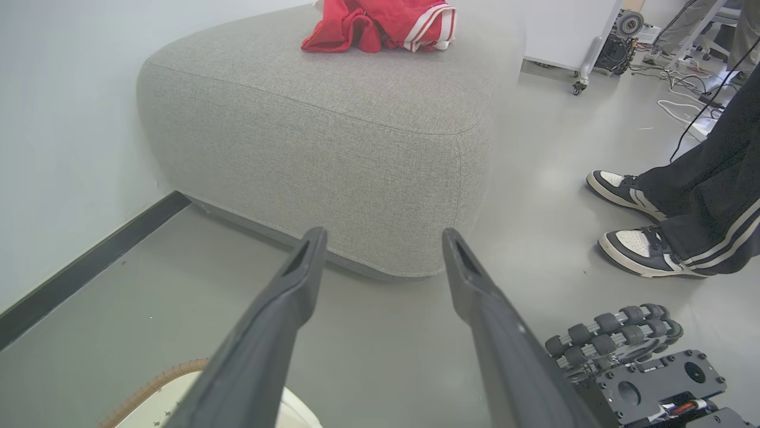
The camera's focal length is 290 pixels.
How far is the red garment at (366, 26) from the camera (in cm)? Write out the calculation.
Actual span ≈ 18.9 cm
Endpoints: (316, 26), (455, 26)
Span in the image = 455 − 316 = 139 px
Depth = focal length × actual span / span in the image = 290 × 18.9 / 139 = 39.4 cm
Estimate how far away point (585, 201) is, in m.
0.80
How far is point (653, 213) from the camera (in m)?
0.74
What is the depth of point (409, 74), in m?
0.37
